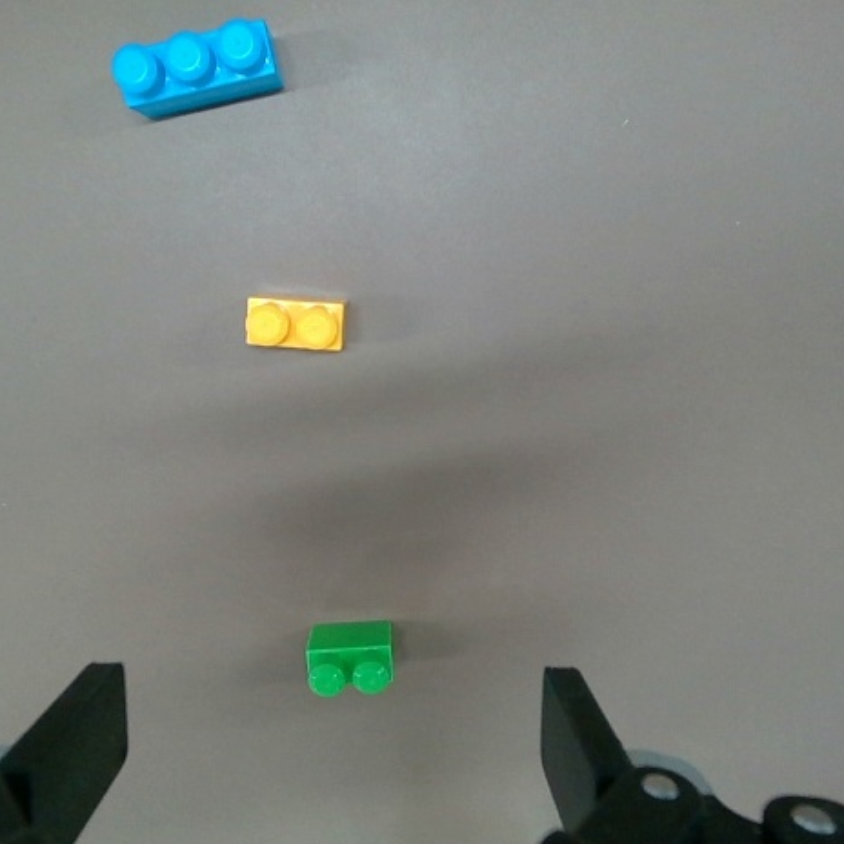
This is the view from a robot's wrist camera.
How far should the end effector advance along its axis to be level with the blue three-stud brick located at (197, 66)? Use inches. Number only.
10.5
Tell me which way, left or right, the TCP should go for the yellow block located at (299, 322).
left
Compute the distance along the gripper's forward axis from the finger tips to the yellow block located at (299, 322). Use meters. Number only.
0.305
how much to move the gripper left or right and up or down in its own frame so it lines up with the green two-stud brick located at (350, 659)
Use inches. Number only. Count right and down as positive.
[-0.5, 5.8]
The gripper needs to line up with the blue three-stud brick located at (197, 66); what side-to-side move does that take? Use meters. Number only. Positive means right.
-0.098
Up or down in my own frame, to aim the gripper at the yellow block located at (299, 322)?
up
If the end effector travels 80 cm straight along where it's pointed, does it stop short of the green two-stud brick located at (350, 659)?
no
